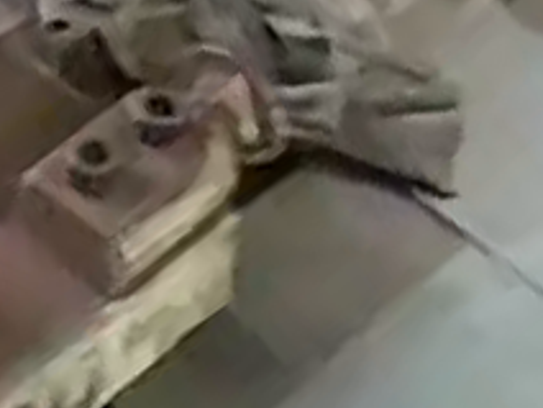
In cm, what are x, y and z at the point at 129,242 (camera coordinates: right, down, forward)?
(-4.6, 1.2, 51.1)

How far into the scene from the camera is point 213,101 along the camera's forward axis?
54.5 centimetres

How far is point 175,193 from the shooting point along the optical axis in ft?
1.726

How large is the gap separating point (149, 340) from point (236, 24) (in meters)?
0.237

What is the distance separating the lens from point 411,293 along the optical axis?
0.696 meters

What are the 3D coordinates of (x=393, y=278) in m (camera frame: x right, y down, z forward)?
(0.057, 0.035, 0.738)

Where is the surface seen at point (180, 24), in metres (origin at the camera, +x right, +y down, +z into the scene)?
(-0.044, -0.087, 0.767)

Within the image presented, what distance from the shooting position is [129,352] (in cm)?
55.0

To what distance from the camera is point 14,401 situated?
1.655ft

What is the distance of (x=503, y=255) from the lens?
71.8cm

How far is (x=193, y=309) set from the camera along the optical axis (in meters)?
0.569

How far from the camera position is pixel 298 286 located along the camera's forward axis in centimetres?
74.2

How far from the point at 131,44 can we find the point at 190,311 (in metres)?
0.223

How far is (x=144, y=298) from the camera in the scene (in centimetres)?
54.3
